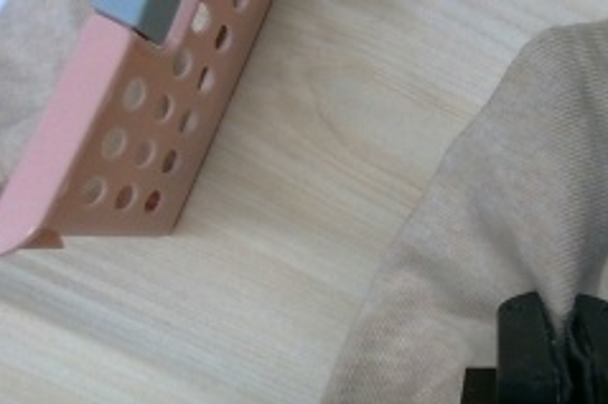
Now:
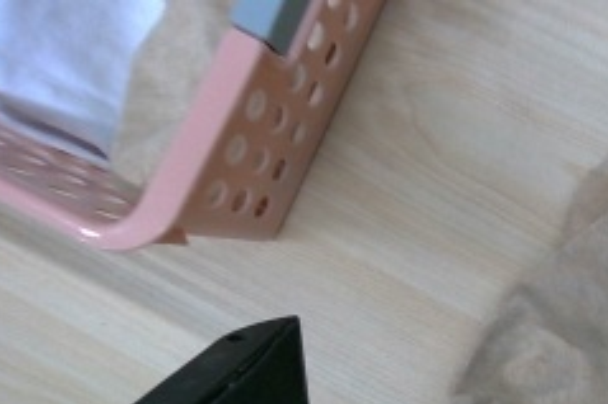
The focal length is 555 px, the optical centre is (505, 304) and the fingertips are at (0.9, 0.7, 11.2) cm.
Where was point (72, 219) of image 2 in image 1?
out of view
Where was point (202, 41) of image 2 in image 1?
[66, 19]
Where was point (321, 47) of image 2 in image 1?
[209, 29]
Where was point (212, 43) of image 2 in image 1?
[78, 23]
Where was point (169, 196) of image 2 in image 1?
[36, 195]
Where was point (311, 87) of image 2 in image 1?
[201, 73]
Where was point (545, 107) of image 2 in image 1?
[454, 96]
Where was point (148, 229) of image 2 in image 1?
[13, 234]
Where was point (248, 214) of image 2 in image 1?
[136, 210]
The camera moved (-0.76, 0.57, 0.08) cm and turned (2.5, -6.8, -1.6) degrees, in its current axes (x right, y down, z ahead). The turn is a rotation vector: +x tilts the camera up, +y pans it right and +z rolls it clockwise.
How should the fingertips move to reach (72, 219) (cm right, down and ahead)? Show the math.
In image 1: out of view, so can't triangulate
Estimated depth ~ 14.2 cm
Right of the camera = (x - centre x) * depth / focal length = (72 - 505) * 14.2 / 555 = -11.1 cm
Down from the camera = (y - centre y) * depth / focal length = (219 - 304) * 14.2 / 555 = -2.2 cm
From the fingertips = (right, down, depth) - fingertips = (-11.1, -2.2, 14.2) - (0.9, 0.7, 11.2) = (-12.0, -2.9, 3.0) cm
Between the fingers? no
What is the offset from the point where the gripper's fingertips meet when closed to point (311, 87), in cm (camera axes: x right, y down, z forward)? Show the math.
In image 1: (201, 73)
Lens distortion: small, but there's too little parallax to triangulate reliably
Estimated depth ~ 19.3 cm
Right of the camera = (x - centre x) * depth / focal length = (311 - 505) * 19.3 / 555 = -6.7 cm
Down from the camera = (y - centre y) * depth / focal length = (87 - 304) * 19.3 / 555 = -7.5 cm
From the fingertips = (right, down, depth) - fingertips = (-6.7, -7.5, 19.3) - (0.9, 0.7, 11.2) = (-7.6, -8.2, 8.1) cm
Between the fingers? no
